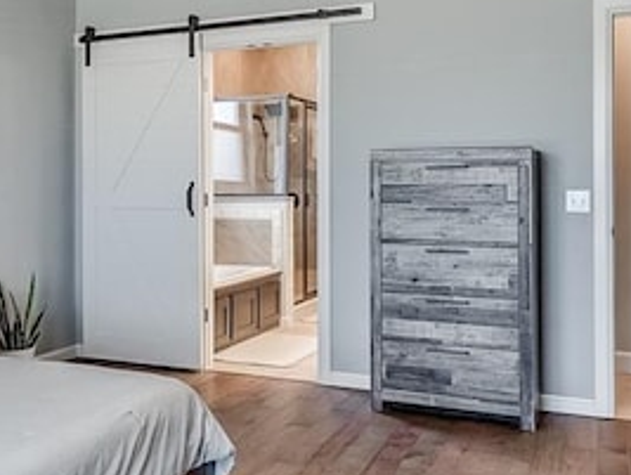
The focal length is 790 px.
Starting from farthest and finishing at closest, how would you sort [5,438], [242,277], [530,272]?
[242,277], [530,272], [5,438]

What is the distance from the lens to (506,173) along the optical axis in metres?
3.90

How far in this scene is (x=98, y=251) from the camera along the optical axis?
5.20 metres

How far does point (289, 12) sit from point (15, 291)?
236 cm

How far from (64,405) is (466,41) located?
2962 mm

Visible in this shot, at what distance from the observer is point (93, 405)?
2370 mm

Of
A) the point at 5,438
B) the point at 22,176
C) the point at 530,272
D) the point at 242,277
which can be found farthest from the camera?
the point at 242,277

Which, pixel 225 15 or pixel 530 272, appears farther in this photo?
pixel 225 15

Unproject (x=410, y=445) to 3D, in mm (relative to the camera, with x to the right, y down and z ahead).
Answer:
(413, 927, 3736)

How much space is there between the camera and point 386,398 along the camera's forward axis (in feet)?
13.8

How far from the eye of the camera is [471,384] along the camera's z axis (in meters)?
4.05

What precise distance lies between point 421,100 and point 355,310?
4.12 ft

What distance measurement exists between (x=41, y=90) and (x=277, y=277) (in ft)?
8.13

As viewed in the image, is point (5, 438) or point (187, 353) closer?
point (5, 438)

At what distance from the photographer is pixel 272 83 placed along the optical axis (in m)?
7.96

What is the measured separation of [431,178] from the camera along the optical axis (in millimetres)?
4025

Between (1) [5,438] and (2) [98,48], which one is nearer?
(1) [5,438]

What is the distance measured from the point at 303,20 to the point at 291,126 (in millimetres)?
2915

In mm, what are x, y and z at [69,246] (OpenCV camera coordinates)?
(-1663, 55, 5225)

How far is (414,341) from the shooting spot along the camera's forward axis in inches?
163

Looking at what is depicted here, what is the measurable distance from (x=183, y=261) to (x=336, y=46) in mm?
1660

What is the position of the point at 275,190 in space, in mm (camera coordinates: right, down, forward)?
(-394, -461, 7405)

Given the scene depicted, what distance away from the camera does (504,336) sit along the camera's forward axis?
397 centimetres
